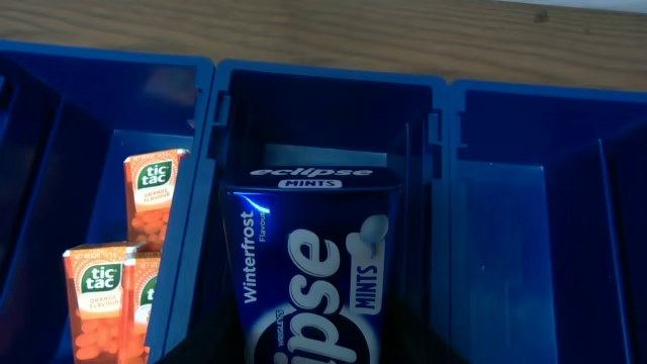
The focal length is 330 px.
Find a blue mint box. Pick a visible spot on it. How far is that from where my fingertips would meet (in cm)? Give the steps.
Where the fingertips would meet: pixel (322, 287), depth ~ 9.9 cm
Blue mint box: pixel (314, 273), depth ~ 6.3 cm
Forward = object depth - fingertip depth = 6.3 - 9.9 = -3.6 cm
Right of the fingertips ~ -0.2 cm
Down from the fingertips ~ -1.4 cm
Total distance = sqrt(forward**2 + right**2 + down**2) = sqrt((-3.6)**2 + (-0.2)**2 + (-1.4)**2) = 3.9 cm
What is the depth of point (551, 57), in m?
0.239
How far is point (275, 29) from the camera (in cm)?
24.0
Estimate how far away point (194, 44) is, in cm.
23.5
